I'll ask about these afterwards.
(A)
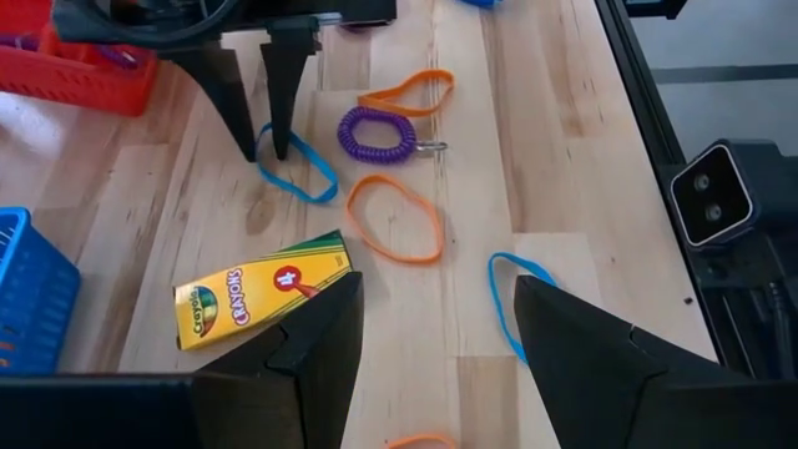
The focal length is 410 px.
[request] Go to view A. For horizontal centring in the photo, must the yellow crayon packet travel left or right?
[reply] Right
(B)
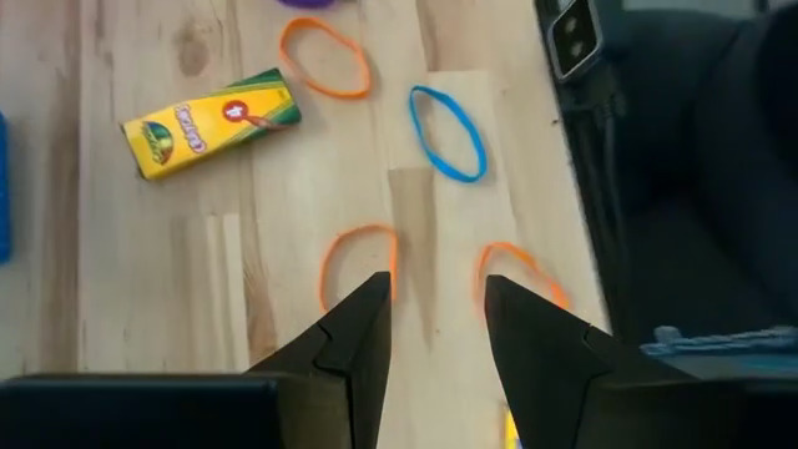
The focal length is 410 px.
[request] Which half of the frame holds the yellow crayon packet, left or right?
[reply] Left
